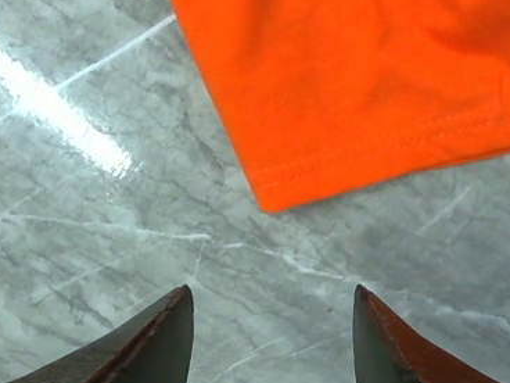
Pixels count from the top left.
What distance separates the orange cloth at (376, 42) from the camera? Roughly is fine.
20 centimetres

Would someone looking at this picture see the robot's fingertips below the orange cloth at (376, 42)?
Yes

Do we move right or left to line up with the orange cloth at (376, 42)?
Right

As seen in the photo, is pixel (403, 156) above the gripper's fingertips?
Yes

